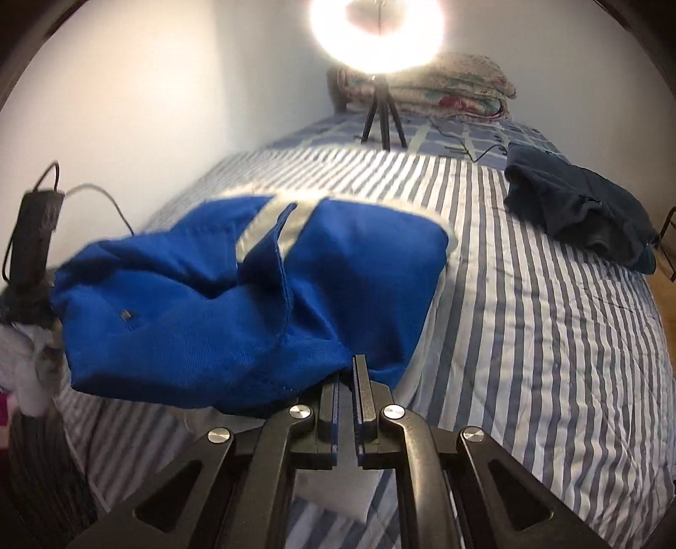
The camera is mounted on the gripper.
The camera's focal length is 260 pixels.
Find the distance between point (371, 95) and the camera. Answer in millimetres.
Around 840 mm.
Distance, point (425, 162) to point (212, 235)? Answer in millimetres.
Around 411 mm.
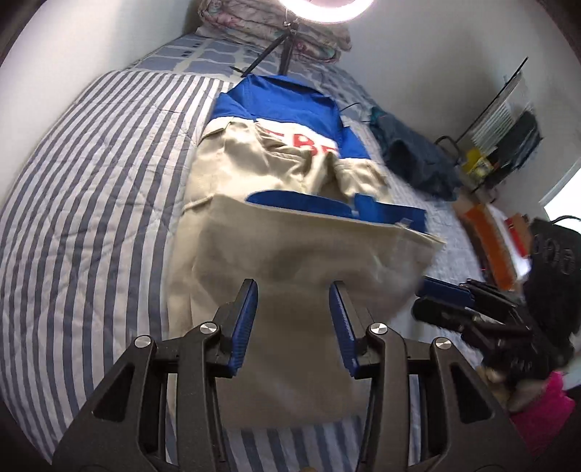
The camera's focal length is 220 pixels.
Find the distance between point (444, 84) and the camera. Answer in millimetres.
Around 1294 mm.
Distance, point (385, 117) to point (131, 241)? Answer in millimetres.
Around 603 mm.
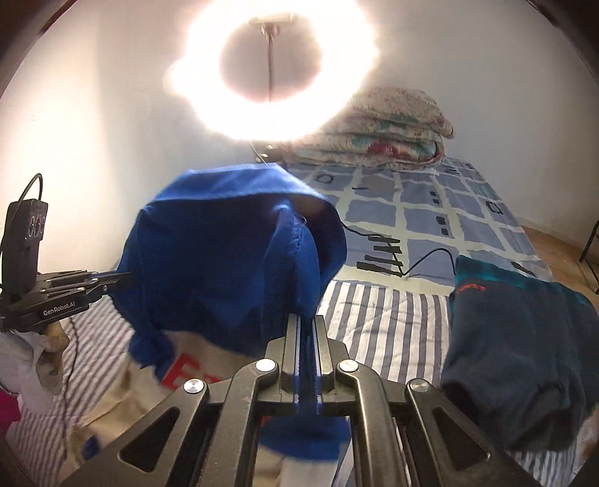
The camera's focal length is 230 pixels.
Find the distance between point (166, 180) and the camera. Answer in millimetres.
Around 551 mm.
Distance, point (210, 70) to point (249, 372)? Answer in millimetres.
Around 402 mm.
